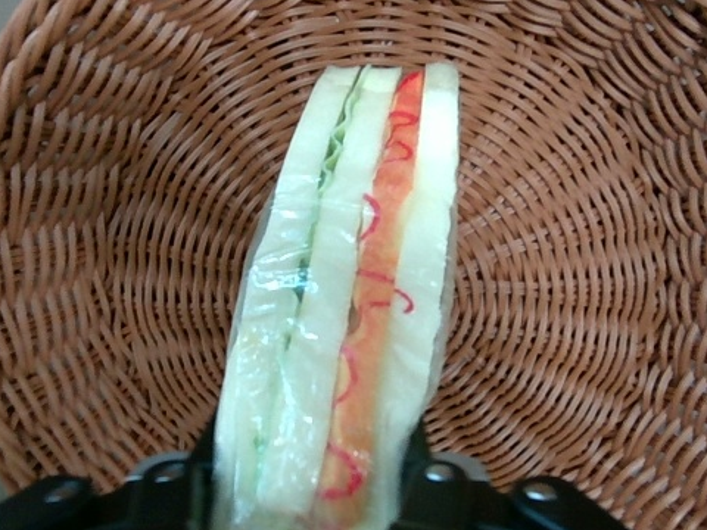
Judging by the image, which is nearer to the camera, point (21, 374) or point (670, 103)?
point (670, 103)

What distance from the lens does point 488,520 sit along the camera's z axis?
10.9 cm

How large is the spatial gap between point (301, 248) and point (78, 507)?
0.073 metres

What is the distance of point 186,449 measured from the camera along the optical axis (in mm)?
246

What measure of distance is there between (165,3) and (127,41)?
0.061 feet

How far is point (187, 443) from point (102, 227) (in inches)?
3.82

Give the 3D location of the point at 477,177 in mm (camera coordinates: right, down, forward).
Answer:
(47, -33, 212)

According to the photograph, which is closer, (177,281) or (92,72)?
(92,72)

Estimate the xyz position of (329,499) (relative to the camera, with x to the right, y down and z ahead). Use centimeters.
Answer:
(-0.5, 5.0, 12.3)

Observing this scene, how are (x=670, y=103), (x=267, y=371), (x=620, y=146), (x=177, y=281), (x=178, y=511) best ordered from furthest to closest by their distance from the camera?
(x=177, y=281) > (x=620, y=146) > (x=670, y=103) > (x=267, y=371) > (x=178, y=511)

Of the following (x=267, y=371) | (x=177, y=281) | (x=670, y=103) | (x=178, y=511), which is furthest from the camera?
(x=177, y=281)

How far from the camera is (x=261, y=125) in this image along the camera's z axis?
0.214 m

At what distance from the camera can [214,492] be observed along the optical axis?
12.9 centimetres

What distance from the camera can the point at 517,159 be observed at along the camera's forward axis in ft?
0.688

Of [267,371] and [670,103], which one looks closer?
[267,371]

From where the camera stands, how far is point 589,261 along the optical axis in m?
0.214

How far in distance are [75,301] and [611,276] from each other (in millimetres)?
206

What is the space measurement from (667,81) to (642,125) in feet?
0.069

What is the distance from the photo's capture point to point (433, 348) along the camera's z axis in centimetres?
14.1

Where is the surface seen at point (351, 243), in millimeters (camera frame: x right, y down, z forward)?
(-1, -6, 147)

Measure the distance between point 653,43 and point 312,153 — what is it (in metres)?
0.113

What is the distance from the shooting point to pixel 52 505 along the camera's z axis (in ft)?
0.351

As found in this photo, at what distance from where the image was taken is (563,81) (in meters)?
0.204
